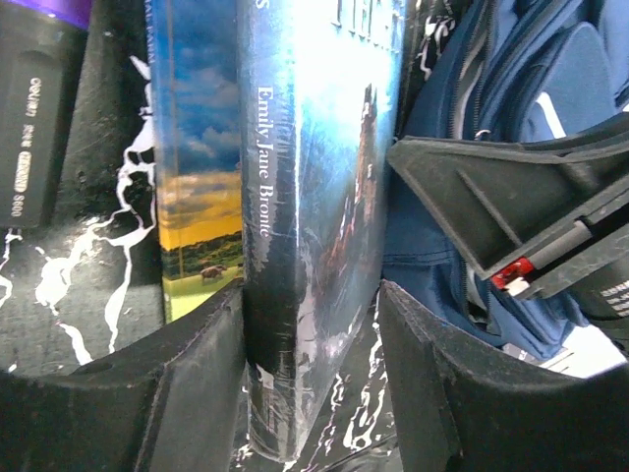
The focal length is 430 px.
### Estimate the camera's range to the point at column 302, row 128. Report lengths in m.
0.105 meters

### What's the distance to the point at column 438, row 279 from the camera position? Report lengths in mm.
279 millimeters

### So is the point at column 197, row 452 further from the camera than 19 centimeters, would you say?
no

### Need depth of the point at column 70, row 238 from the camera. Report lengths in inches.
6.9 inches

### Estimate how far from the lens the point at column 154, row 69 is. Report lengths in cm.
17.0 centimeters

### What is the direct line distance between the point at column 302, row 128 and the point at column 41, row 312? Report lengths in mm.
143 millimeters

